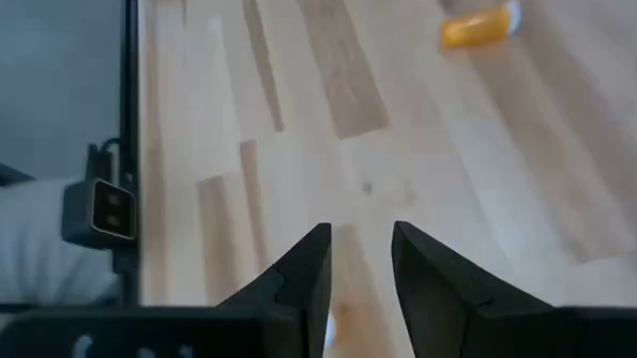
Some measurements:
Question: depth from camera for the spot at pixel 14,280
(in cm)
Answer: 52.5 cm from the camera.

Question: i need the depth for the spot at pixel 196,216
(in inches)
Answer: Close to 11.9 in.

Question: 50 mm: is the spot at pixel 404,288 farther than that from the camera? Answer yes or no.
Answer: yes

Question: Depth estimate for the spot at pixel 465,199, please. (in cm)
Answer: It's about 26.4 cm away.

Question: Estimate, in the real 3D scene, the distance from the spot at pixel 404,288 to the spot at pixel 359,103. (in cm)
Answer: Somewhere around 24.2 cm.

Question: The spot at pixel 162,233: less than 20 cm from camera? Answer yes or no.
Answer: no

